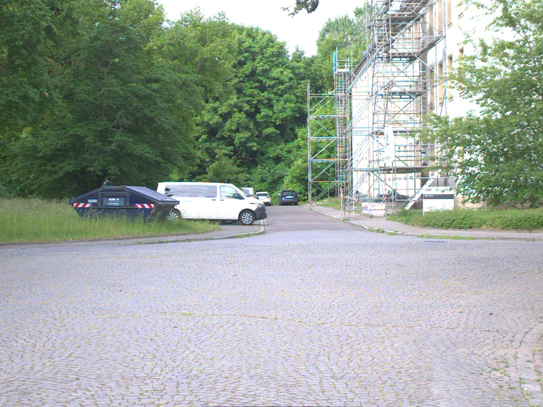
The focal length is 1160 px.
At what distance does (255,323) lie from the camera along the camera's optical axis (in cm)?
1298

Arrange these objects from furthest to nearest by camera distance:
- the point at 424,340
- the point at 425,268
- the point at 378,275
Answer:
the point at 425,268
the point at 378,275
the point at 424,340

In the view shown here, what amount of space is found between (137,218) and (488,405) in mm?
31745

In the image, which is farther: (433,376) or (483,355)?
(483,355)

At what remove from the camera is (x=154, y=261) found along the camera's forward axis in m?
23.9

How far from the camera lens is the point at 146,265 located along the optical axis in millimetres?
23063

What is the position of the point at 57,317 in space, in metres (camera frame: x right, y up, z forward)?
(-2.52, -1.34, 13.69)

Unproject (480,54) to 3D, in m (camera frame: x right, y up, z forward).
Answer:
(7.74, 5.48, 43.07)

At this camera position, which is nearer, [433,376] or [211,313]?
[433,376]

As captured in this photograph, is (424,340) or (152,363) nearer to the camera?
(152,363)

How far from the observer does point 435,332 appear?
12.4 m

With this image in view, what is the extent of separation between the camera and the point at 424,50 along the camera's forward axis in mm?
60107

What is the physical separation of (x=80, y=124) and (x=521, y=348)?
191ft

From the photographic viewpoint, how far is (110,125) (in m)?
67.8

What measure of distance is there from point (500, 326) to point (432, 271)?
7.78 meters

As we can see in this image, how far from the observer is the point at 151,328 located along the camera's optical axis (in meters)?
12.6

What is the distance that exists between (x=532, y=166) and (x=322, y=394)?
32854 mm

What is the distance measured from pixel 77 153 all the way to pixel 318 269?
51.4 metres

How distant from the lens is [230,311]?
46.4 ft

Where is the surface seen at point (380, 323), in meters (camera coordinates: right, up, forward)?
(1.23, -1.34, 13.06)

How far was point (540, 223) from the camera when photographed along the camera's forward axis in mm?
37534

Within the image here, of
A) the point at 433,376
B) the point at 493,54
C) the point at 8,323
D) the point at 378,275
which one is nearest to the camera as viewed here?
the point at 433,376

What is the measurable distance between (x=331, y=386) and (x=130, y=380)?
5.39ft
